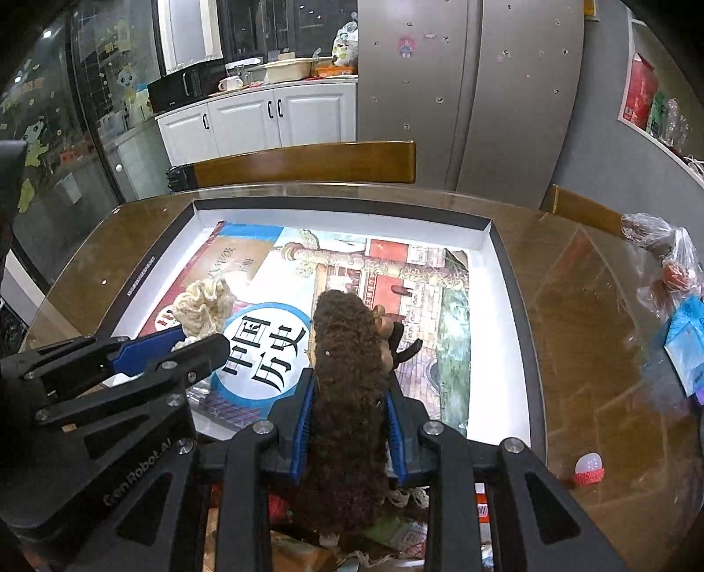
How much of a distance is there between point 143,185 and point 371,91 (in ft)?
5.529

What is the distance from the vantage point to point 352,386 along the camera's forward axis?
3.77 inches

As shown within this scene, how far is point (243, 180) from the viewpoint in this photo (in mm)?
424

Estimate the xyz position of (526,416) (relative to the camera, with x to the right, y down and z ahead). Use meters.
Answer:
(0.105, 0.065, 0.123)

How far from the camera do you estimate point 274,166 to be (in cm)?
41.3

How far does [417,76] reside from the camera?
692mm

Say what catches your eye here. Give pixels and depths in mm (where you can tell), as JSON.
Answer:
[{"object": "blue packet", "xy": [687, 343]}, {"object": "small pink-based dome", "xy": [588, 470]}, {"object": "brown curly plush toy", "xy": [348, 374], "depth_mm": 99}, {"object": "colourful history textbook", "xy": [264, 352], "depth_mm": 175}]

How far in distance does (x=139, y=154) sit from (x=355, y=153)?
189.1 centimetres

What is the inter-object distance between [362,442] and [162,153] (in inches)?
89.91

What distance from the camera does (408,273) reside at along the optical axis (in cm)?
21.6

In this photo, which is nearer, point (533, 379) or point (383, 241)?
point (533, 379)

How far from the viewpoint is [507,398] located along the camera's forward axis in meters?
0.145

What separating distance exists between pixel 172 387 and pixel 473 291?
8.27 inches

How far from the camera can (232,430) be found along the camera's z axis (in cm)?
14.2

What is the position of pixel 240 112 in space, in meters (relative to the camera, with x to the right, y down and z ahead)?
(-0.605, -1.093, 1.166)

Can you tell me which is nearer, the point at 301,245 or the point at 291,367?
the point at 291,367

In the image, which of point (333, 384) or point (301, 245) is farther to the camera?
point (301, 245)

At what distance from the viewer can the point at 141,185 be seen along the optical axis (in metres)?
1.387
